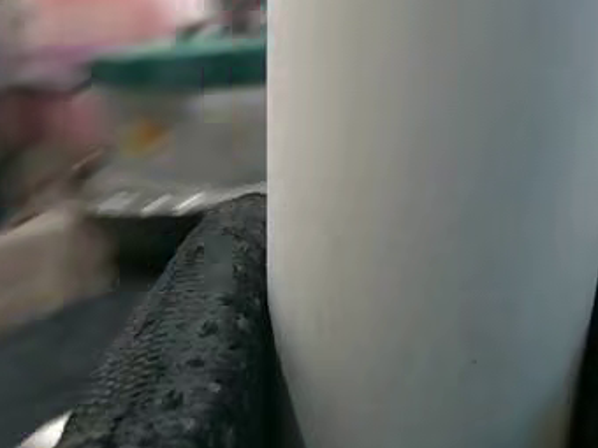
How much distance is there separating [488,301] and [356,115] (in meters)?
0.020

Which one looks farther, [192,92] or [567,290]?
[192,92]

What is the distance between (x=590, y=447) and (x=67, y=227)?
105.9cm

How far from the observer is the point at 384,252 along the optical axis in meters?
0.061

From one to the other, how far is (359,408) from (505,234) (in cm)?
2.2

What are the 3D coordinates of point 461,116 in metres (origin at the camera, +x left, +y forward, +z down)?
(-0.013, 0.056, -0.009)

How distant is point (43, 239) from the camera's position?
3.411 ft

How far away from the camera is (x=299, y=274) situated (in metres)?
0.067

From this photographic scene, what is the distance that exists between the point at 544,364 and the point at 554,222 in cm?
1.4

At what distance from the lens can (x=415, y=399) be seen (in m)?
0.066

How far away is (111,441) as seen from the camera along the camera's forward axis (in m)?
0.057

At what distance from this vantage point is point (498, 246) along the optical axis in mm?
60

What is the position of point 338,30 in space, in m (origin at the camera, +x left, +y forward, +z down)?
(-0.003, 0.059, -0.016)

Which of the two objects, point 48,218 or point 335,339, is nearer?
point 335,339

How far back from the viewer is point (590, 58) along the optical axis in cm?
5.8

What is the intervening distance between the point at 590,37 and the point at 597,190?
1.4cm

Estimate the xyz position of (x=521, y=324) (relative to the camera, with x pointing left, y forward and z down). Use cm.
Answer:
(-2.0, 6.3, 0.9)

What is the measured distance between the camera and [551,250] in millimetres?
61

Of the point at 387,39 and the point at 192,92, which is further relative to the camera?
the point at 192,92

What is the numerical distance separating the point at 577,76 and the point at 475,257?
0.017 metres

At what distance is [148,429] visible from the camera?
5.7 centimetres
